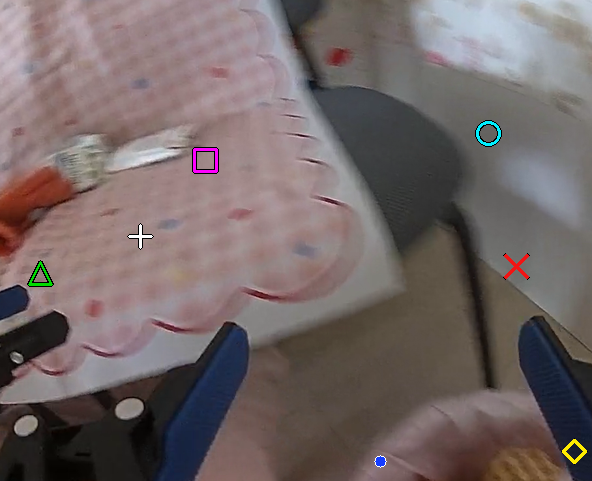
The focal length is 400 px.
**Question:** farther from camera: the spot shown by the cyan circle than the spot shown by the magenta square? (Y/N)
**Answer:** Y

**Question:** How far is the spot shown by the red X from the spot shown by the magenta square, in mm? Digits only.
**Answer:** 593

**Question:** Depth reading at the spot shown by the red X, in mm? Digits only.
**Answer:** 687

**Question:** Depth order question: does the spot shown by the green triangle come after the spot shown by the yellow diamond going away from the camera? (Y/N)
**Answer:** Y

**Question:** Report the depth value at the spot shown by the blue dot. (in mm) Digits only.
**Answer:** 322

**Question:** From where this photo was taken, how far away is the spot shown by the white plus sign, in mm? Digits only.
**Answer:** 355

